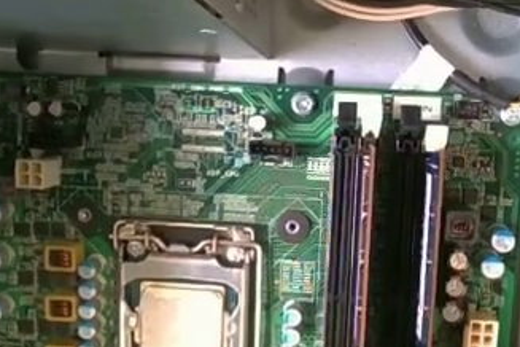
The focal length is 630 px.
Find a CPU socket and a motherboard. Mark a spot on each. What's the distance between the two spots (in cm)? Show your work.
CPU socket: pixel (188, 274), depth ~ 22.1 cm
Motherboard: pixel (86, 269), depth ~ 22.0 cm
Difference in the image plane ~ 3.6 cm
Depth difference = 22.1 - 22.0 = 0.1 cm
Total distance = sqrt(difference in the image plane**2 + depth difference**2) = sqrt(3.6**2 + 0.1**2) = 3.6 cm
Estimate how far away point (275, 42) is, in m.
0.226
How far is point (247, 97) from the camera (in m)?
0.219
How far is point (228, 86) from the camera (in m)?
0.219
